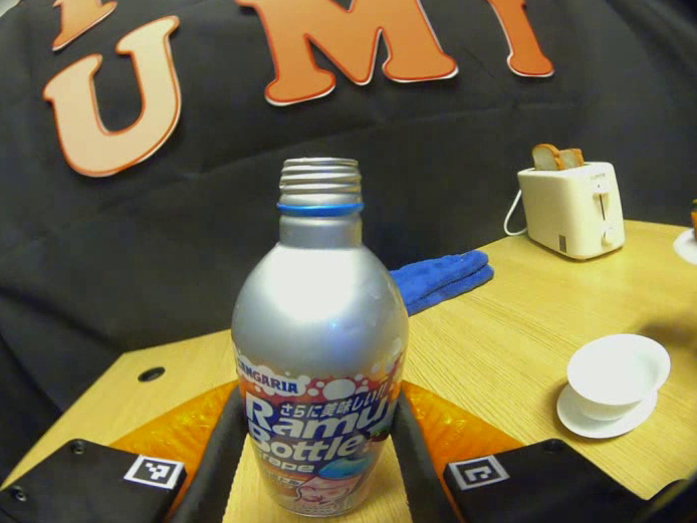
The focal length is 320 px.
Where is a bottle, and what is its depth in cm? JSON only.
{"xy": [317, 319], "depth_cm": 8.8}
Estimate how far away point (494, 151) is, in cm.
52.2
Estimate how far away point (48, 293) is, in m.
0.472
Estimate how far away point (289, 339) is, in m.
0.088
